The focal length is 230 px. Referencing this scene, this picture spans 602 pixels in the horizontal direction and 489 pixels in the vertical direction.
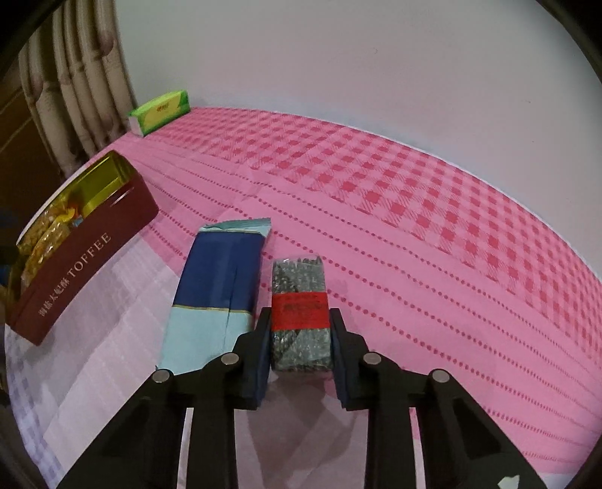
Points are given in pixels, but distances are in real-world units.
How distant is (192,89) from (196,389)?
2.024 feet

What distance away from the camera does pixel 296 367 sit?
85 mm

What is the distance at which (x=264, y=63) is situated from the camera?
28.8 cm

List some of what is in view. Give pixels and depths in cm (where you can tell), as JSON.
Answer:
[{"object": "pink checked cloth", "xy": [414, 211], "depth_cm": 18.8}, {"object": "red band", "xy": [300, 312]}, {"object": "green tissue box", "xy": [160, 111], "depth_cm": 36.5}]

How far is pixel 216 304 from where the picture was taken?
4.94 inches

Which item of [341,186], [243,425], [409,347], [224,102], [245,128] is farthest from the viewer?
[224,102]

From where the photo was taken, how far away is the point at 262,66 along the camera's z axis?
0.295 metres

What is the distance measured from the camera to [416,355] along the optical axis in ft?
0.384

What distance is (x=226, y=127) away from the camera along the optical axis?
1.065ft

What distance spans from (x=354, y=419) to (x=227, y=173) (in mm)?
249

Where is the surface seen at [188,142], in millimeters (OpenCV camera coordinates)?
(-176, -180, 306)

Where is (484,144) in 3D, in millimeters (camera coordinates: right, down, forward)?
(228, -137, 193)

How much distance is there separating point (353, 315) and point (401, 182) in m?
0.152

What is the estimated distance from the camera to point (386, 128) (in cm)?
26.9

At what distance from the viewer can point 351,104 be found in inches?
10.70

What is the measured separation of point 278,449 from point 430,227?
196mm

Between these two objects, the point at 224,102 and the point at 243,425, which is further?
the point at 224,102

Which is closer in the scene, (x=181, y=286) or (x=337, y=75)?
(x=181, y=286)
